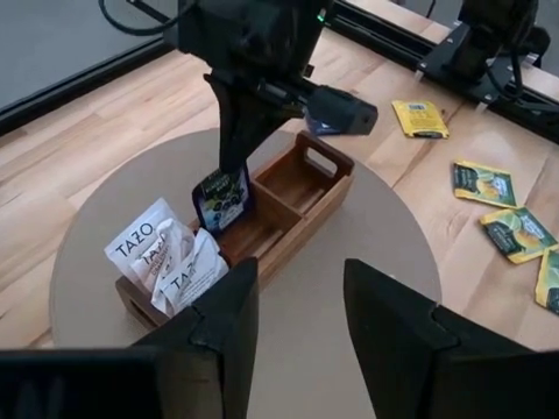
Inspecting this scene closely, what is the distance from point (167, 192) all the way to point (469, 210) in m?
0.357

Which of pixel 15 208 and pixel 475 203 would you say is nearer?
pixel 15 208

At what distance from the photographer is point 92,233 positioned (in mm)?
372

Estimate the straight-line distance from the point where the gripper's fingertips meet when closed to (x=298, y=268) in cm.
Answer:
27.5

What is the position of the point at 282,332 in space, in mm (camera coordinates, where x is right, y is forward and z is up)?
(2, 340, -111)

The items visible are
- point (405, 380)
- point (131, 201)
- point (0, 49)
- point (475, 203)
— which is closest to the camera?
point (405, 380)

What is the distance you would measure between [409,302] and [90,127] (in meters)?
0.479

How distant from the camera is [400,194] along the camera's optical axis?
0.458 metres

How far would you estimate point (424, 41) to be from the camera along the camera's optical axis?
2.124ft

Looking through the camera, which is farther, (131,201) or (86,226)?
(131,201)

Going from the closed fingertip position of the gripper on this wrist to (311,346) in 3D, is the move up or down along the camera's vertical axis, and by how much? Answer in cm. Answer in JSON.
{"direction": "down", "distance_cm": 10.2}

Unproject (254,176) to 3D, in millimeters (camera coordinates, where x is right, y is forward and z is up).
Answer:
(-25, 378, 33)

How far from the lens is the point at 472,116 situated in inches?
22.36

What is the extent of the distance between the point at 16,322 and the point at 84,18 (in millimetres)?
2242

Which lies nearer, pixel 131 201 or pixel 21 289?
pixel 21 289

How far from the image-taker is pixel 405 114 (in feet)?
1.791

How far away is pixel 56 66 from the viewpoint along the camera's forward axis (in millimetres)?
1770

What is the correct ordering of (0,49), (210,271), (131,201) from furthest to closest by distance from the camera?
(0,49) → (131,201) → (210,271)

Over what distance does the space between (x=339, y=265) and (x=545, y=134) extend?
15.89 inches

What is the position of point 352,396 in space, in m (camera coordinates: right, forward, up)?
(0.061, 0.316, -0.157)

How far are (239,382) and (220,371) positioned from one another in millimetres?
19

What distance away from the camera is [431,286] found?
388mm

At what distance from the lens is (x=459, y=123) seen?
0.554 m

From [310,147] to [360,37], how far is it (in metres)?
0.347

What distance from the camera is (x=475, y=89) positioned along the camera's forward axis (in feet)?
1.892

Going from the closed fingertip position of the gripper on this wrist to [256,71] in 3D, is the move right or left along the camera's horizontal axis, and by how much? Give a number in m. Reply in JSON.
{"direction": "left", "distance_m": 0.024}

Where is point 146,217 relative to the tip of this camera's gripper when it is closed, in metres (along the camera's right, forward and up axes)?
(-0.115, 0.193, 0.014)
